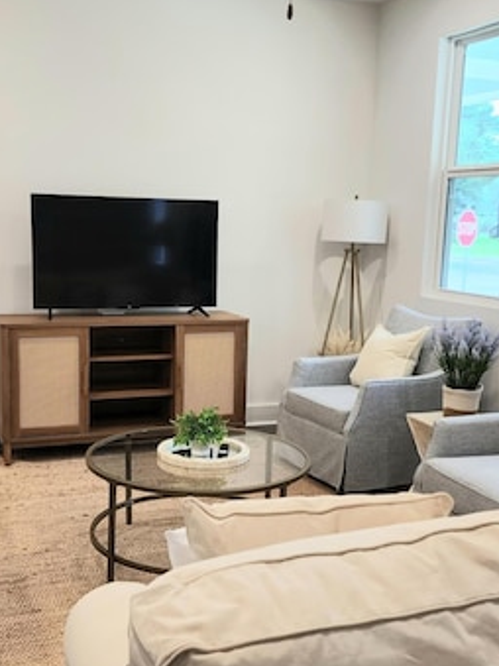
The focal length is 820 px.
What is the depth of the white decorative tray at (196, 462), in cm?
304.7
